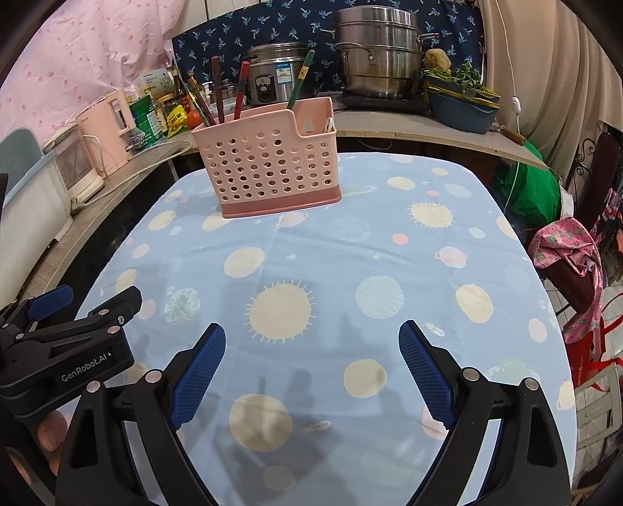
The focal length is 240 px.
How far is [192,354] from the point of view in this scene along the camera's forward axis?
0.074 meters

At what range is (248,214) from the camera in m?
0.343

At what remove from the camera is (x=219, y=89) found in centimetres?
19.8

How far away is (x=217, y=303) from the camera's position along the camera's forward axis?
243 mm

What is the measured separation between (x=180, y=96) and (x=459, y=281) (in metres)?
1.118

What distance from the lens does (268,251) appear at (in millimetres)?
286

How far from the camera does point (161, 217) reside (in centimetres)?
38.8

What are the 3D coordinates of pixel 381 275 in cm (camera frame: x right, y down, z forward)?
(7.0, 1.4, 24.1)

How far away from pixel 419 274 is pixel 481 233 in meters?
0.132

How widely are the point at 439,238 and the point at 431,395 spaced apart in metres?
0.241

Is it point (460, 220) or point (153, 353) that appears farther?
point (460, 220)

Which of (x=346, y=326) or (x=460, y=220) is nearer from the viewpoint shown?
(x=346, y=326)

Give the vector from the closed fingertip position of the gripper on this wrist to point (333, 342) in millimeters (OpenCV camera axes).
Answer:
(16, 33, 71)

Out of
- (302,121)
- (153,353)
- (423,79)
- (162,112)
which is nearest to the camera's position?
(153,353)

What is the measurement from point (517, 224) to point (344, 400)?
92.8cm

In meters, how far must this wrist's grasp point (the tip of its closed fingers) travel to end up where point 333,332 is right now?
0.083

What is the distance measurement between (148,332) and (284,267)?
0.180m

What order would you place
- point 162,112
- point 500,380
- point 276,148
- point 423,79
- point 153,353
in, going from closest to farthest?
point 500,380 < point 153,353 < point 276,148 < point 423,79 < point 162,112

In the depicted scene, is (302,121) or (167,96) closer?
(302,121)

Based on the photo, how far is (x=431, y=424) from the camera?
0.137 m

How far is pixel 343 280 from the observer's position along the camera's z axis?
24.3cm

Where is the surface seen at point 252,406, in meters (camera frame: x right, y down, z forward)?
(-0.050, 0.119, 0.168)

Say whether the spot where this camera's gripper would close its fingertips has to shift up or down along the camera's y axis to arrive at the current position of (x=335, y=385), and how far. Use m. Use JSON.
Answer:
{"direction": "down", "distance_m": 0.062}

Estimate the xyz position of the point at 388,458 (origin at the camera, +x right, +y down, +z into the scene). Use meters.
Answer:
(0.055, 0.144, 0.127)

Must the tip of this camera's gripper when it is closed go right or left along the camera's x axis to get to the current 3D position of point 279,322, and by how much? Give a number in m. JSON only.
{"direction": "left", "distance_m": 0.033}

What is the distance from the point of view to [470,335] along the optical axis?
18.1 centimetres

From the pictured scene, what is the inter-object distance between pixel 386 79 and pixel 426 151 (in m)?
0.251
